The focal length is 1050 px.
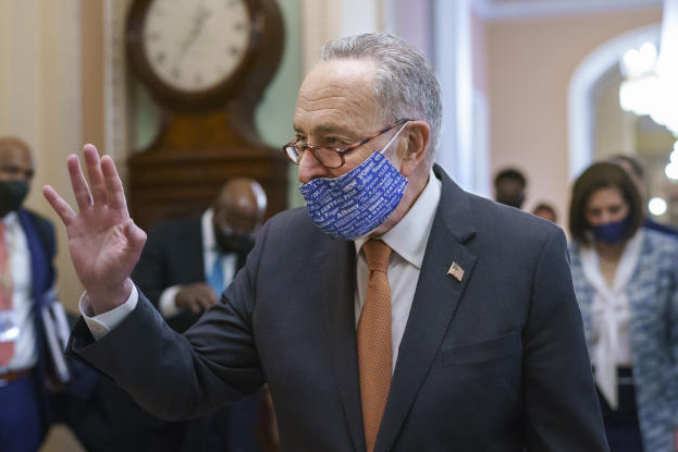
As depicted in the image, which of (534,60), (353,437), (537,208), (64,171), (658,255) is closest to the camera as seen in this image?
(353,437)

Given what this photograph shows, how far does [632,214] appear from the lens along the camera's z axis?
3.55 m

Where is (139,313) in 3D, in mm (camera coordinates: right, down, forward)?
(-314, 137, 1653)

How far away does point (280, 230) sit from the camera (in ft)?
6.45

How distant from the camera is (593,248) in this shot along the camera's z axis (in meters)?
3.64

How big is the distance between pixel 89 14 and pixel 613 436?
323 cm

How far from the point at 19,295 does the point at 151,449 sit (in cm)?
79

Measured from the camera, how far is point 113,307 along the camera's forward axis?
1.63m

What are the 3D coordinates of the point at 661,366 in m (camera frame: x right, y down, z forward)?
(1.06, 0.46, 3.42)

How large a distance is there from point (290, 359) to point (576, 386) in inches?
18.9

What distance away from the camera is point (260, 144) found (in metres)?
4.98

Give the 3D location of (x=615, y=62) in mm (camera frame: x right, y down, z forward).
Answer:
(3473, -2050, 13134)

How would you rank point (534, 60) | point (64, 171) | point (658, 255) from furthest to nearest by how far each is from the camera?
point (534, 60), point (64, 171), point (658, 255)

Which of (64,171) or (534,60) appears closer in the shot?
(64,171)

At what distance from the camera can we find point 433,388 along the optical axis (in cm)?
167

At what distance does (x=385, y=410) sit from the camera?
1670 mm

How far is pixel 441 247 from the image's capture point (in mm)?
1772

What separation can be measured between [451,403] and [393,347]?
149 millimetres

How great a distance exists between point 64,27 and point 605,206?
9.09ft

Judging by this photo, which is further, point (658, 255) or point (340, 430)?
point (658, 255)

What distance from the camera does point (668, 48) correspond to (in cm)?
897

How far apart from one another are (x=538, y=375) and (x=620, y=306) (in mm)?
1863

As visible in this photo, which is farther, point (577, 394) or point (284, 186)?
point (284, 186)
